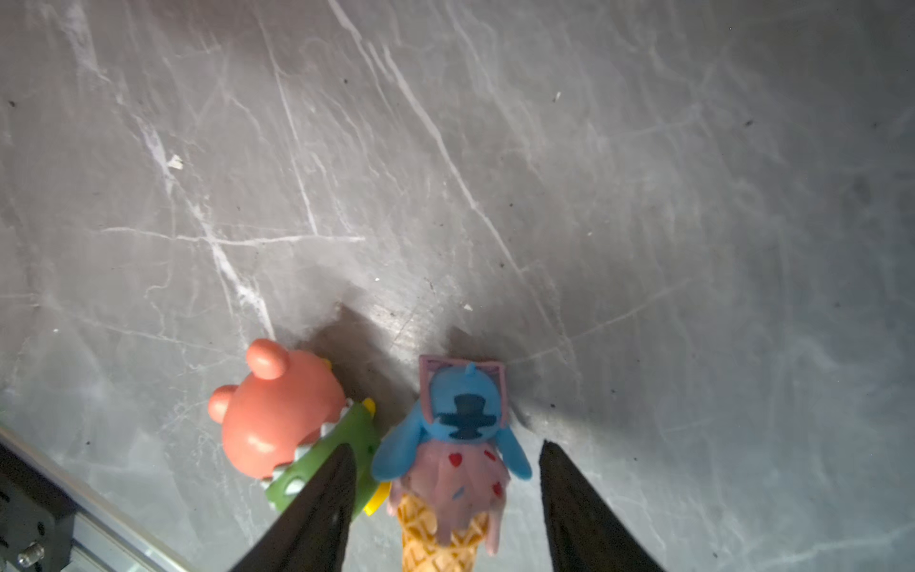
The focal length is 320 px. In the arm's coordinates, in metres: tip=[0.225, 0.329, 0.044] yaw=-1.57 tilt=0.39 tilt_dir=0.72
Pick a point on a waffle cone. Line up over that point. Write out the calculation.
Waffle cone: pixel (441, 534)
Going straight down, the gripper lands at: (444, 456)
Gap right in the image ≈ 0.001 m
Gap up in the image ≈ -0.018 m
Image right, in the arm's axes = (cos(yaw), sin(yaw)) = (cos(-1.57), sin(-1.57)) = (0.001, -1.000)
Image up, in the arm's axes = (-sin(yaw), cos(yaw)) = (1.000, 0.001)
Move = gap right × image right + gap up × image up = 0.001 × (0.001, -1.000) + (-0.018) × (1.000, 0.001) = (-0.018, -0.001) m
Goal = tip + move = (0.225, 0.329) + (-0.018, -0.001) = (0.207, 0.328) m
Length of the move = √((-0.018)² + (-0.001)²) = 0.018 m
Lined up already (within 0.02 m)? 0.018 < 0.02, so yes
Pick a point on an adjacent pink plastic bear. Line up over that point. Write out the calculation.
Adjacent pink plastic bear: pixel (277, 411)
Going straight down, the gripper lands at: (444, 456)
Gap right in the image ≈ -0.052 m
Gap up in the image ≈ 0.010 m
Image right, in the arm's axes = (cos(yaw), sin(yaw)) = (cos(-1.57), sin(-1.57)) = (0.001, -1.000)
Image up, in the arm's axes = (-sin(yaw), cos(yaw)) = (1.000, 0.001)
Move = gap right × image right + gap up × image up = -0.052 × (0.001, -1.000) + 0.010 × (1.000, 0.001) = (0.010, 0.052) m
Goal = tip + move = (0.225, 0.329) + (0.010, 0.052) = (0.235, 0.381) m
Length of the move = √(0.010² + 0.052²) = 0.053 m
Lined up already (within 0.02 m)? 0.053 ≥ 0.02, so no
